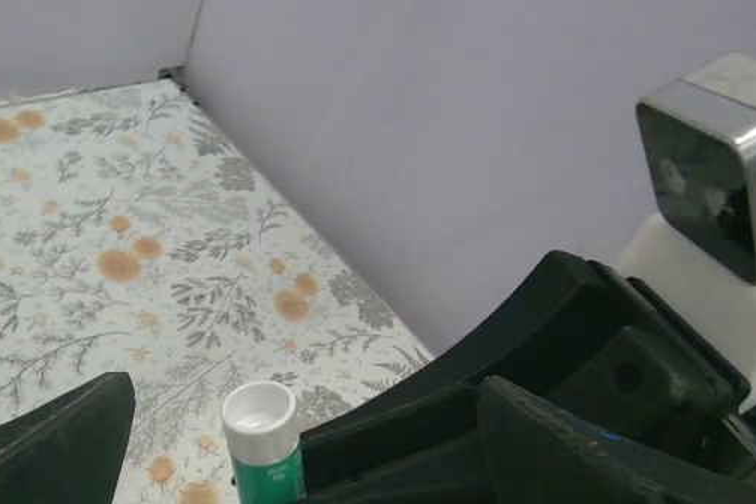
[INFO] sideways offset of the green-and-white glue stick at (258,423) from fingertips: Left 1.1 cm
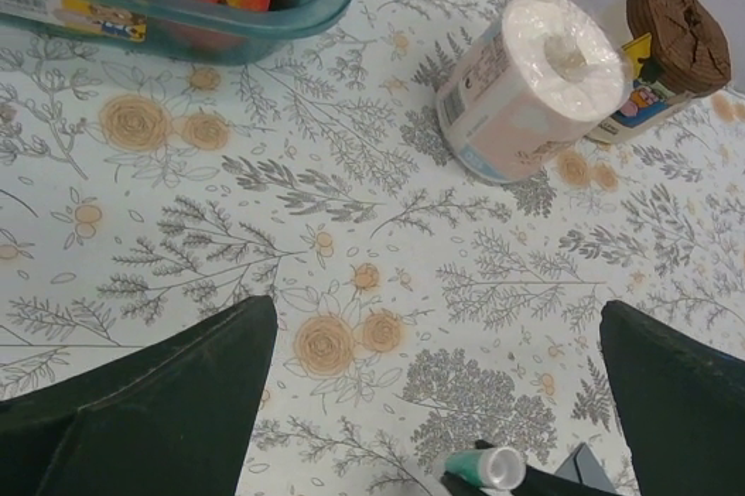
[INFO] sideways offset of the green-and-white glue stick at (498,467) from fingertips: Right 2.8 cm
